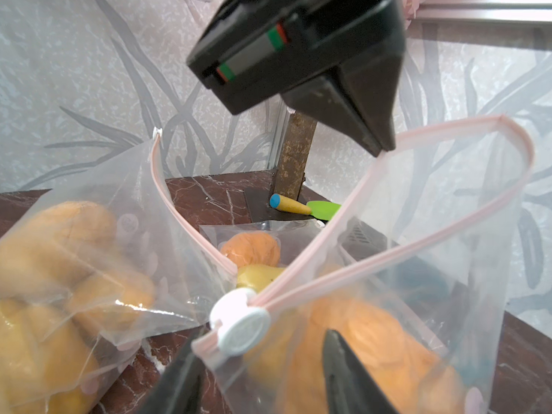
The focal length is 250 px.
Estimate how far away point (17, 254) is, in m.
0.17
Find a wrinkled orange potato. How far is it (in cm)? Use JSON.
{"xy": [250, 248], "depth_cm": 28.8}
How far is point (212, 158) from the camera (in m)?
0.67
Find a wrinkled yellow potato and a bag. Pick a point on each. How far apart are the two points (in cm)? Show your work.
Wrinkled yellow potato: pixel (40, 259), depth ~ 16.2 cm
Bag: pixel (100, 275), depth ~ 14.8 cm
Gap in the image plane ~ 4.8 cm
Depth gap = 16.2 - 14.8 = 1.4 cm
Straight-line distance = sqrt(gap in the image plane**2 + depth gap**2) = sqrt(4.8**2 + 1.4**2) = 5.0 cm
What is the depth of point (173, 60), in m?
0.52
